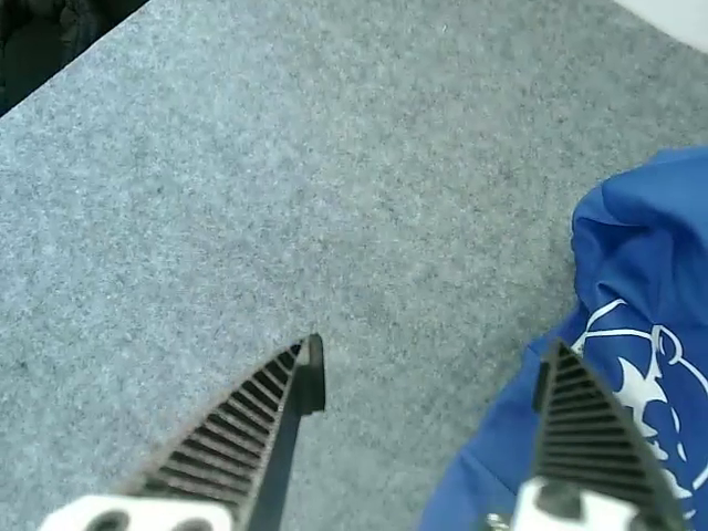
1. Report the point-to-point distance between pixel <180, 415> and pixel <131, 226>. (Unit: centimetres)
13.8 centimetres
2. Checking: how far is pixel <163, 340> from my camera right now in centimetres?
33.5 centimetres
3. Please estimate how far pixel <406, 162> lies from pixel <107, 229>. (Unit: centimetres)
22.2 centimetres
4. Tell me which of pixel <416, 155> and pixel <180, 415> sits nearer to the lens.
pixel <180, 415>
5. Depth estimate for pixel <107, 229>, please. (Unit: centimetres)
35.7 centimetres
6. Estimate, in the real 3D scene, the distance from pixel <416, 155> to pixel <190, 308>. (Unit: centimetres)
19.8 centimetres
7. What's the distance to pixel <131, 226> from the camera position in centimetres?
35.8 centimetres
